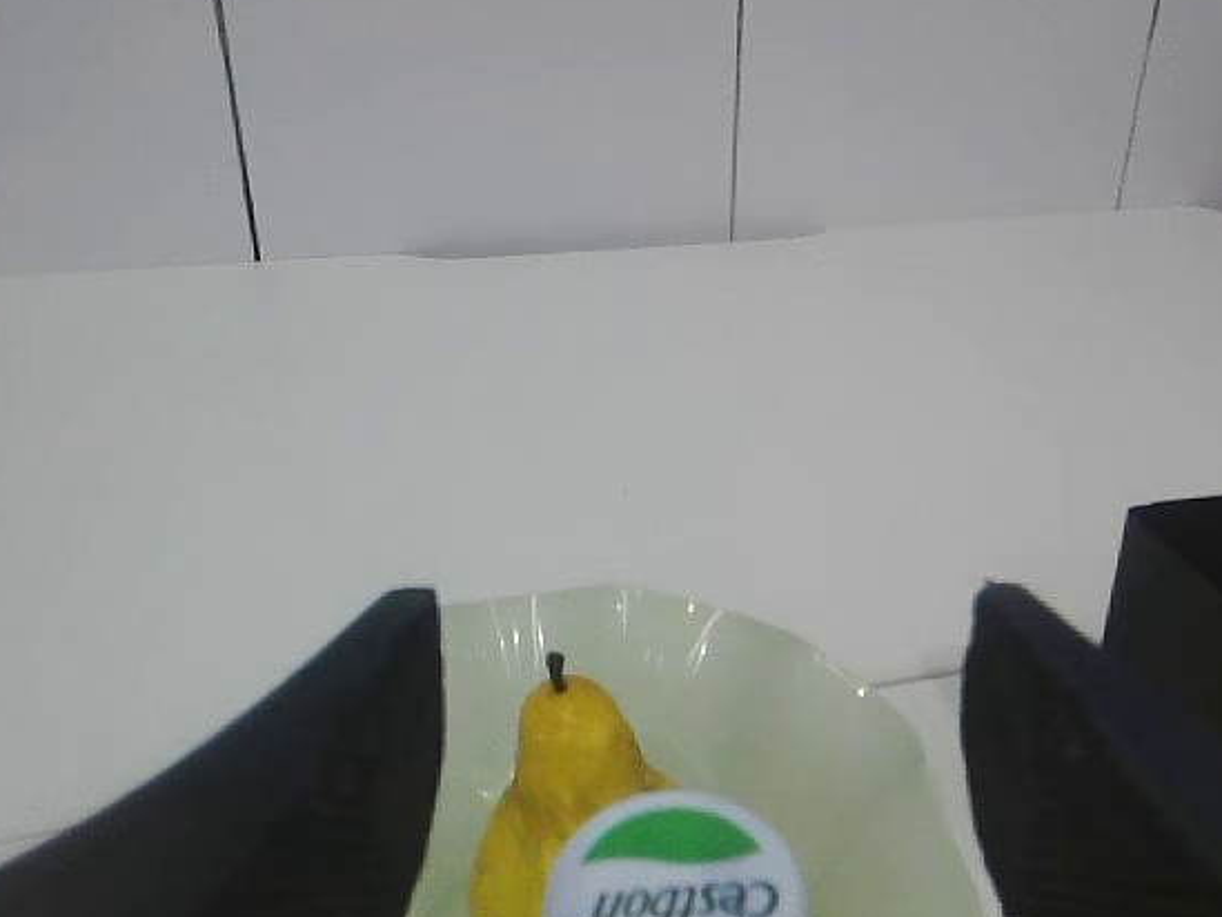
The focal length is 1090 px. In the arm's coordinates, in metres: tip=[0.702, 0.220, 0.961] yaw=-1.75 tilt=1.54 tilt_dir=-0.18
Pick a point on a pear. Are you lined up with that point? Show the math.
Pear: pixel (555, 768)
Where the gripper would land if lowered straight down: (687, 867)
Error right in the image: about -0.028 m
Error up in the image: about 0.122 m
Image right, in the arm's axes = (cos(yaw), sin(yaw)) = (cos(-1.75), sin(-1.75)) = (-0.178, -0.984)
Image up, in the arm's axes = (-sin(yaw), cos(yaw)) = (0.984, -0.178)
Move = error right * image right + error up * image up = -0.028 * (-0.178, -0.984) + 0.122 * (0.984, -0.178) = (0.125, 0.006) m
Target = tip + move = (0.702, 0.220) + (0.125, 0.006) = (0.827, 0.226) m
Distance to move = sqrt(0.125^2 + 0.006^2) = 0.125 m
Lined up (within 0.02 m)? 0.125 >= 0.02, so no
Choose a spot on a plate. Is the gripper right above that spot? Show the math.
Plate: pixel (820, 713)
Where the gripper would land if lowered straight down: (687, 867)
Error right in the image: about 0.050 m
Error up in the image: about 0.187 m
Image right, in the arm's axes = (cos(yaw), sin(yaw)) = (cos(-1.75), sin(-1.75)) = (-0.178, -0.984)
Image up, in the arm's axes = (-sin(yaw), cos(yaw)) = (0.984, -0.178)
Move = error right * image right + error up * image up = 0.050 * (-0.178, -0.984) + 0.187 * (0.984, -0.178) = (0.175, -0.082) m
Target = tip + move = (0.702, 0.220) + (0.175, -0.082) = (0.877, 0.138) m
Distance to move = sqrt(0.175^2 + (-0.082)^2) = 0.193 m
Lined up (within 0.02 m)? 0.193 >= 0.02, so no
